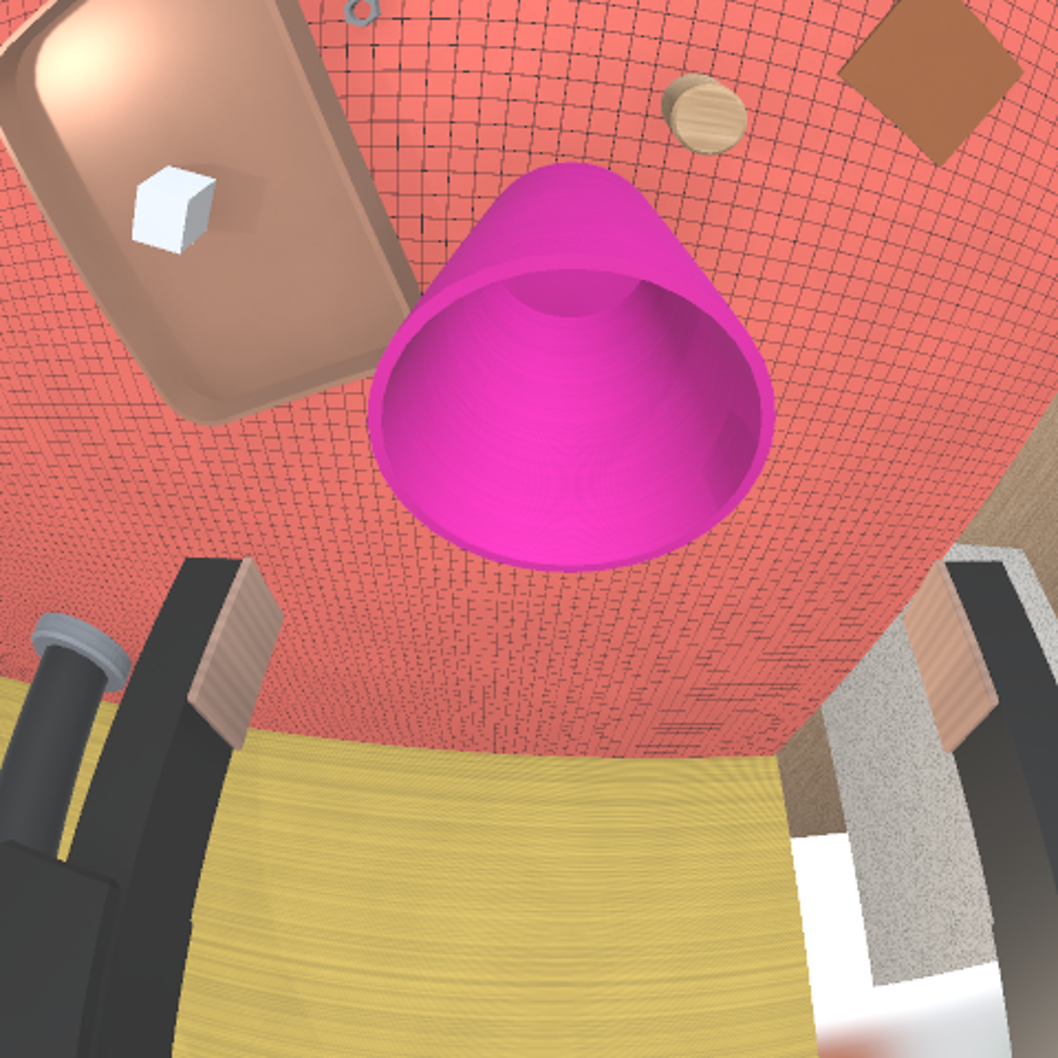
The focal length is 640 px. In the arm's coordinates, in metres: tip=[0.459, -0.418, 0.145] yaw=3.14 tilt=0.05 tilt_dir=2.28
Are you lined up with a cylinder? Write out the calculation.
Cylinder: at (704, 113)
Going straight down, the gripper lands at: (579, 218)
Gap right in the picture ≈ 0.035 m
Gap up in the picture ≈ 0.041 m
Picture right, in the arm's axes = (cos(yaw), sin(yaw)) = (cos(3.14), sin(3.14)) = (-1.000, 0.002)
Picture up, in the arm's axes = (-sin(yaw), cos(yaw)) = (-0.002, -1.000)
Move = gap right · picture right + gap up · picture up = 0.035 · (-1.000, 0.002) + 0.041 · (-0.002, -1.000) = (-0.035, -0.041) m
New position = tip + move = (0.459, -0.418) + (-0.035, -0.041) = (0.424, -0.459) m
Length of the move = √((-0.035)² + (-0.041)²) = 0.054 m
Lined up (within 0.02 m)? 0.054 ≥ 0.02, so no
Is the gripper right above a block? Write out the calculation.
Block: at (173, 208)
Going straight down, the gripper lands at: (579, 218)
Gap right in the picture ≈ -0.131 m
Gap up in the picture ≈ 0.028 m
Picture right, in the arm's axes = (cos(yaw), sin(yaw)) = (cos(3.14), sin(3.14)) = (-1.000, 0.002)
Picture up, in the arm's axes = (-sin(yaw), cos(yaw)) = (-0.002, -1.000)
Move = gap right · picture right + gap up · picture up = -0.131 · (-1.000, 0.002) + 0.028 · (-0.002, -1.000) = (0.131, -0.028) m
New position = tip + move = (0.459, -0.418) + (0.131, -0.028) = (0.590, -0.446) m
Length of the move = √(0.131² + (-0.028)²) = 0.134 m
Lined up (within 0.02 m)? 0.134 ≥ 0.02, so no
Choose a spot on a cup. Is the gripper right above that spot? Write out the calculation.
Cup: at (571, 384)
Going straight down, the gripper lands at: (579, 218)
Gap right in the picture ≈ -0.003 m
Gap up in the picture ≈ -0.043 m
Picture right, in the arm's axes = (cos(yaw), sin(yaw)) = (cos(3.14), sin(3.14)) = (-1.000, 0.002)
Picture up, in the arm's axes = (-sin(yaw), cos(yaw)) = (-0.002, -1.000)
Move = gap right · picture right + gap up · picture up = -0.003 · (-1.000, 0.002) + (-0.043) · (-0.002, -1.000) = (0.003, 0.043) m
New position = tip + move = (0.459, -0.418) + (0.003, 0.043) = (0.462, -0.375) m
Length of the move = √(0.003² + 0.043²) = 0.043 m
Lined up (within 0.02 m)? 0.043 ≥ 0.02, so no
